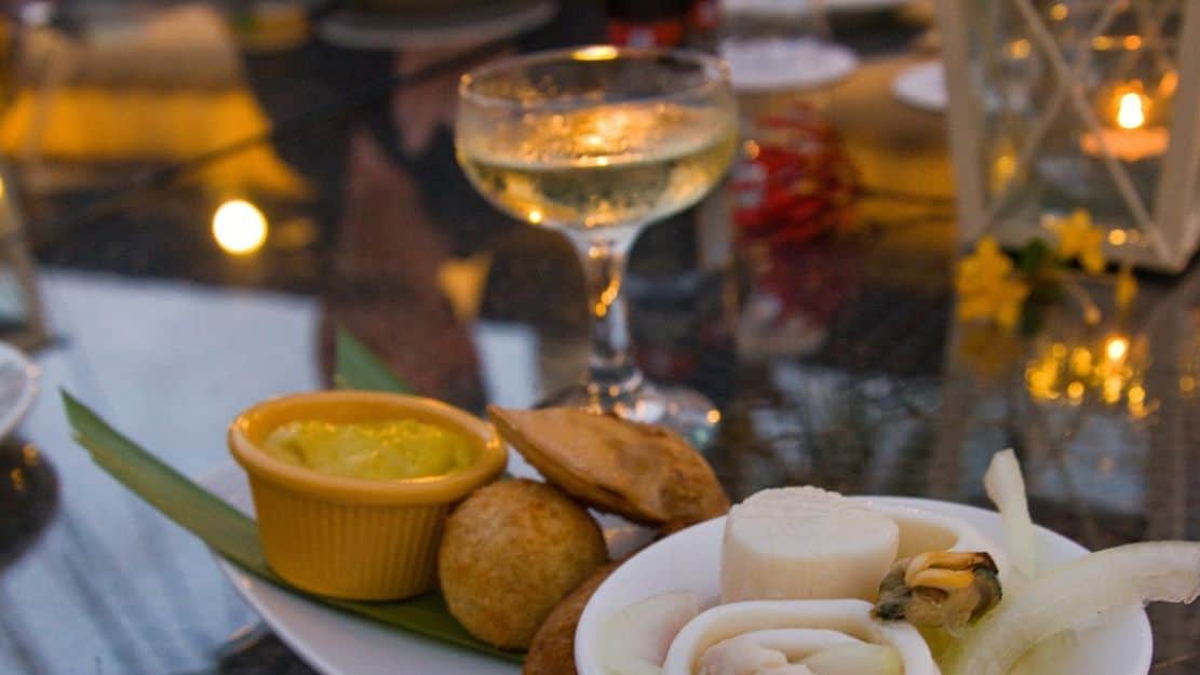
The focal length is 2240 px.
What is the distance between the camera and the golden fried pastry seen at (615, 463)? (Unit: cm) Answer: About 58.4 cm.
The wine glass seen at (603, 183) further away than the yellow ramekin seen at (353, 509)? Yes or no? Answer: Yes
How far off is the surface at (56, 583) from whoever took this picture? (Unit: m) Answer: Its depth is about 0.660 m.
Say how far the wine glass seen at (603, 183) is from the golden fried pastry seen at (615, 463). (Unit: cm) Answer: 15.0 cm or so.
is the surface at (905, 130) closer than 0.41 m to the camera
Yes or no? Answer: No
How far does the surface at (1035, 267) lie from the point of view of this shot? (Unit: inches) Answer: Approximately 33.4 in.
